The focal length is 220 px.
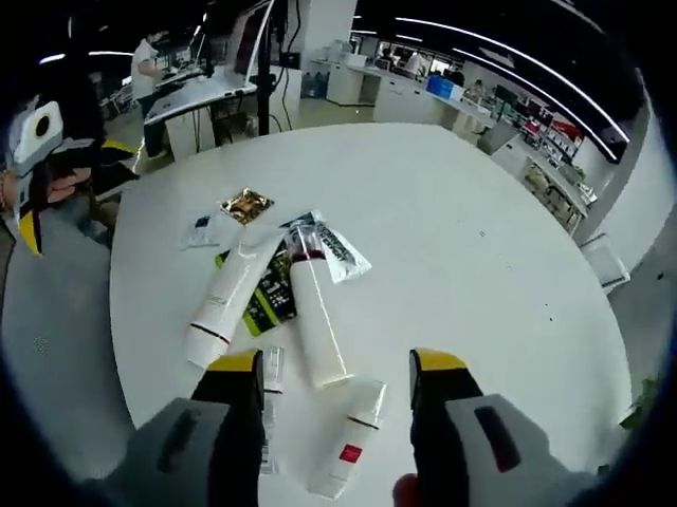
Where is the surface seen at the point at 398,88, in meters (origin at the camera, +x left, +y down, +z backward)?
(-0.747, -1.989, -2.058)

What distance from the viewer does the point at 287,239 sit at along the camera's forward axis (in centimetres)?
26.3

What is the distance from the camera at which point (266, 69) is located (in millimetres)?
406

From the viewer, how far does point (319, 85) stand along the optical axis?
293.6cm

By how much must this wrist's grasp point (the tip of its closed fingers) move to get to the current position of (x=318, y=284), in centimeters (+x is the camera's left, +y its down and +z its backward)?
(2.9, -2.3, -9.4)

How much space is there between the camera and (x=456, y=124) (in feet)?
7.214

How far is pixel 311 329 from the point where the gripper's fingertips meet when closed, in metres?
0.080

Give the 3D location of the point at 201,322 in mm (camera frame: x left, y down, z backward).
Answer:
(132, 68, -181)

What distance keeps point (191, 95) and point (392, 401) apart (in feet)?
2.343

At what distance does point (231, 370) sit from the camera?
0.266ft

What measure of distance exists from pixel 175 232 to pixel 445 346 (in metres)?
0.400

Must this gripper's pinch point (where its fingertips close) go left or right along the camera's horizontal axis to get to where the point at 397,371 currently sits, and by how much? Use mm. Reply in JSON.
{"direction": "right", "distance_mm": 52}

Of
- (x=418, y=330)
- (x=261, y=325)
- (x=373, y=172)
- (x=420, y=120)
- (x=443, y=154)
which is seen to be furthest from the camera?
(x=420, y=120)

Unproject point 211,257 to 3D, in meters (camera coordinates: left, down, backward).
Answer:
(0.162, 0.005, -0.256)

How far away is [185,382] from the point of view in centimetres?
15.8

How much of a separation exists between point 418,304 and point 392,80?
2898 millimetres

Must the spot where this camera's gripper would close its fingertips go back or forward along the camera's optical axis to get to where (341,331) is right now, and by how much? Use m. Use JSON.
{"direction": "forward", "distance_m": 0.096}

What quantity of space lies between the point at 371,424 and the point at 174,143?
203.8 centimetres

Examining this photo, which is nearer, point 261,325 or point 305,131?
point 261,325

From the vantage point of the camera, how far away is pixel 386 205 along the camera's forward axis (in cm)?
36.6

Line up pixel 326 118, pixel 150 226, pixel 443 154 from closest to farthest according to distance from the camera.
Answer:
pixel 150 226 → pixel 443 154 → pixel 326 118

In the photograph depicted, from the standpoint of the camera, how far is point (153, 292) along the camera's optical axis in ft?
0.686

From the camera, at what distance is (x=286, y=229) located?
284mm

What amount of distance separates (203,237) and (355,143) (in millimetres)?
422

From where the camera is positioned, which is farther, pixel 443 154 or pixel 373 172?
pixel 443 154

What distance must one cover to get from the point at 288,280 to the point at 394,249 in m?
0.151

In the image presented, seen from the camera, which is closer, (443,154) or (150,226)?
(150,226)
